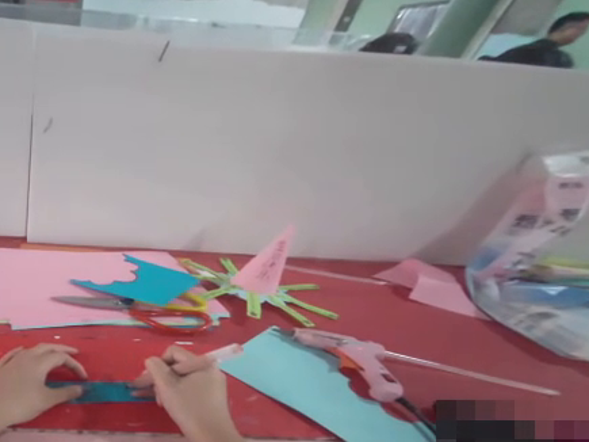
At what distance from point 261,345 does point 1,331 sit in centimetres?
31.7

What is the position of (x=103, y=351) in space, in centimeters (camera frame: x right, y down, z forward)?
(-18.4, 18.5, 42.7)

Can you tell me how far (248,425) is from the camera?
0.413 metres

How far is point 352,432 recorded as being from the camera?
0.455 metres

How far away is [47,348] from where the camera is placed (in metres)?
0.357

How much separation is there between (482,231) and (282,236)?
0.407 metres

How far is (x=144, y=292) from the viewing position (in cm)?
57.8

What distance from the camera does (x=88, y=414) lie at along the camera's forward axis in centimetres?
33.4

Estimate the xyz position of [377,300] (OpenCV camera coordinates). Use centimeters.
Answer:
(12.2, 16.6, 80.4)

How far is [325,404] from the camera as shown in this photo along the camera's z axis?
48.5 centimetres

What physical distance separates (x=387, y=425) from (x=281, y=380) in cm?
10.4

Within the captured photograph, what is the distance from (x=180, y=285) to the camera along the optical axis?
2.085ft

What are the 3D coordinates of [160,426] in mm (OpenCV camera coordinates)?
(-100, 244, 359)

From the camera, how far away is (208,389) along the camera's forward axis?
36.3 centimetres

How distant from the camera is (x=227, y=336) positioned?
1.809 ft

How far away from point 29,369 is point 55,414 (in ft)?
0.207
